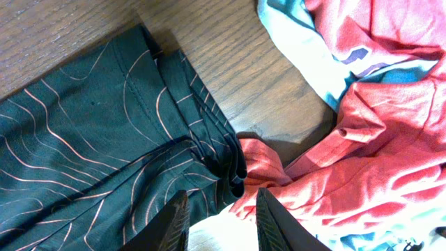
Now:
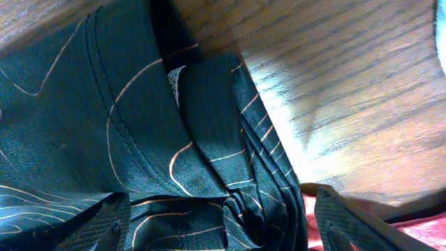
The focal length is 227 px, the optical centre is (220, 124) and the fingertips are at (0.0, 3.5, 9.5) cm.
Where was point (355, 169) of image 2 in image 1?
[264, 117]
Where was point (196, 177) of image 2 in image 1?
[171, 115]
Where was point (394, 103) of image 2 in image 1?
[268, 72]
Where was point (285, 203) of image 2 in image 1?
[228, 145]
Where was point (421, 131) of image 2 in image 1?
[289, 87]
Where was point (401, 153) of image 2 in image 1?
[285, 103]
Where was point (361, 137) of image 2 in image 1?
[259, 94]
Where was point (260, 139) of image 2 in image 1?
[203, 101]
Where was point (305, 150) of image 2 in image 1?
[232, 108]
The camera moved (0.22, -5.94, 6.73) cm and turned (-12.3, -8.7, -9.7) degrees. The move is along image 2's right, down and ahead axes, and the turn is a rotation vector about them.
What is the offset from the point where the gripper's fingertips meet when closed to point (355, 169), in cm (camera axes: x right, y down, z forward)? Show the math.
Match in image 1: (264, 117)
Lens distortion: small
Without the rotation = (264, 117) rotated by (12.3, 8.7, 9.7) degrees = (308, 77)
Shift in y = 77 - 169 = -92 px
Pixels from centre = 77 - 124 = -47 px
Depth = (focal length · move down - pixels from centre · move ahead) / shift = (227 · (-5.94) - (-47) · 6.73) / (-92) = (-1348.38 - (-316.31)) / (-92) = -1032.07 / (-92) = 11.2 cm
Right of the camera = (x - centre x) · depth / focal length = (355 - 220) · 11.2 / 227 = 6.7 cm
Down from the camera = (y - centre y) · depth / focal length = (169 - 124) · 11.2 / 227 = 2.2 cm
Offset = (right, down, depth) - fingertips = (6.7, 2.2, 11.2) - (0.0, 3.5, 9.5) = (6.7, -1.3, 1.7) cm
Between the fingers? no
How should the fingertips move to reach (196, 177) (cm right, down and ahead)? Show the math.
Match in image 1: (171, 115)
Lens distortion: small
Without the rotation = (171, 115) rotated by (12.3, 8.7, 9.7) degrees = (211, 60)
Shift in y = 60 - 177 = -117 px
Pixels from centre = 60 - 124 = -64 px
Depth = (focal length · move down - pixels from centre · move ahead) / shift = (227 · (-5.94) - (-64) · 6.73) / (-117) = (-1348.38 - (-430.72)) / (-117) = -917.66 / (-117) = 7.8 cm
Right of the camera = (x - centre x) · depth / focal length = (196 - 220) · 7.8 / 227 = -0.8 cm
Down from the camera = (y - centre y) · depth / focal length = (177 - 124) · 7.8 / 227 = 1.8 cm
Offset = (right, down, depth) - fingertips = (-0.8, 1.8, 7.8) - (0.0, 3.5, 9.5) = (-0.8, -1.7, -1.7) cm
Between the fingers? no
